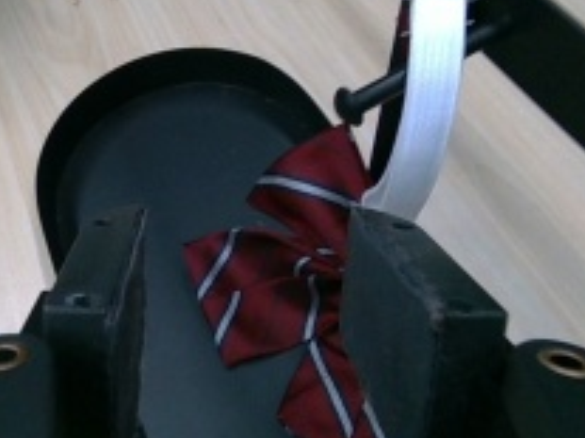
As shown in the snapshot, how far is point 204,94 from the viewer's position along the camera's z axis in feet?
1.19

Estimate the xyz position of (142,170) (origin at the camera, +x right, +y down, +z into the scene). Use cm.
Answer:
(-8.5, -2.7, 33.8)

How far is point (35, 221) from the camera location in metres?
0.32

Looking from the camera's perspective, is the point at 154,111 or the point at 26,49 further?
the point at 26,49

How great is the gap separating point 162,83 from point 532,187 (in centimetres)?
20.9

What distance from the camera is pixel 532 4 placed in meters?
0.13

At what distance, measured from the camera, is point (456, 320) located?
73mm

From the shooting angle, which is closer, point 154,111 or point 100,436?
point 100,436

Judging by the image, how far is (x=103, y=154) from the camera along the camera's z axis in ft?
1.12

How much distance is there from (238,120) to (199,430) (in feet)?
0.57

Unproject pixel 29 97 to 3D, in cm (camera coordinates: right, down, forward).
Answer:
(-16.7, -7.7, 36.7)

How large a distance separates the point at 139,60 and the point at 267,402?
19.9 centimetres

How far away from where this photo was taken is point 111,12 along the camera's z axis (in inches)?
15.95

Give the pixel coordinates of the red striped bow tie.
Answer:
[295,295]

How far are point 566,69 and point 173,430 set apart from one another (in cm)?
21.4

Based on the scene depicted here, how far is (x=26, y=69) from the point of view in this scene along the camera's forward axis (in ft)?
1.24

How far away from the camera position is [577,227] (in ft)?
1.08
